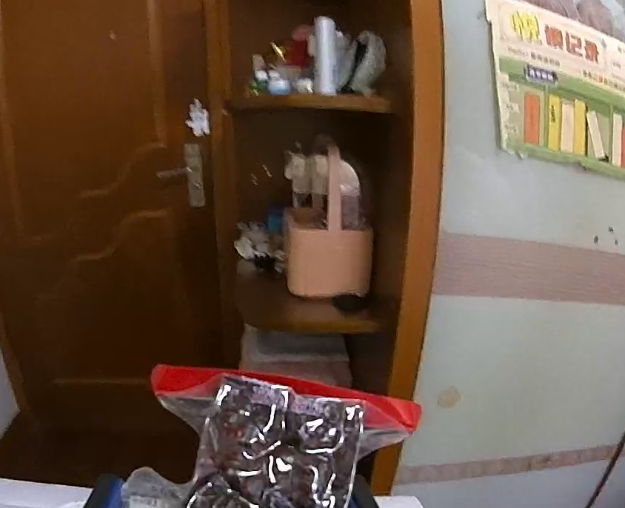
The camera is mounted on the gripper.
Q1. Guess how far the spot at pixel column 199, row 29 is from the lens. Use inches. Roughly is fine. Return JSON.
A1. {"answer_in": 48}

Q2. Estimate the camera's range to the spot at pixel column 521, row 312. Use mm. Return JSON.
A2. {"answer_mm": 853}

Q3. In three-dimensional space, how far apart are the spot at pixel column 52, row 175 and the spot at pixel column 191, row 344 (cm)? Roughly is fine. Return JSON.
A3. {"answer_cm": 75}

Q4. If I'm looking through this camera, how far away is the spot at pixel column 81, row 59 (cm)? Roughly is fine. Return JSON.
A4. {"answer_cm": 118}

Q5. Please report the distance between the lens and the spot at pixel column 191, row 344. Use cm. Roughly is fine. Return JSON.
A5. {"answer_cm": 149}

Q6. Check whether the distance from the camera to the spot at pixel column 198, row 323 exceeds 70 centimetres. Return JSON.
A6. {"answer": true}

